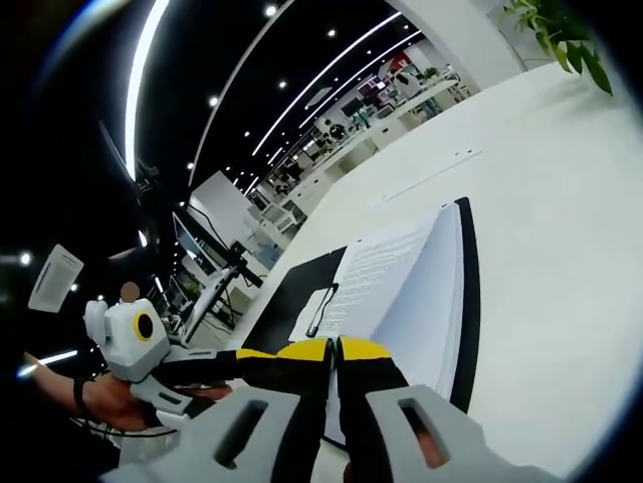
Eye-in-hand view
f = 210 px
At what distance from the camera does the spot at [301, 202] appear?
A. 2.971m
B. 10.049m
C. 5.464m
A
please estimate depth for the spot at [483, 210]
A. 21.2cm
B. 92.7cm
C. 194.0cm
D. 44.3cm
A
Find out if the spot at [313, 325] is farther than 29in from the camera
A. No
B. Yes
A
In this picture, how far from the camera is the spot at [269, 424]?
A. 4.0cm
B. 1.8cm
A
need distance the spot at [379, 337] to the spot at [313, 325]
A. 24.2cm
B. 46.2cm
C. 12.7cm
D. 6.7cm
C
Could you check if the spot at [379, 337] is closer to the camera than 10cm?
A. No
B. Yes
A
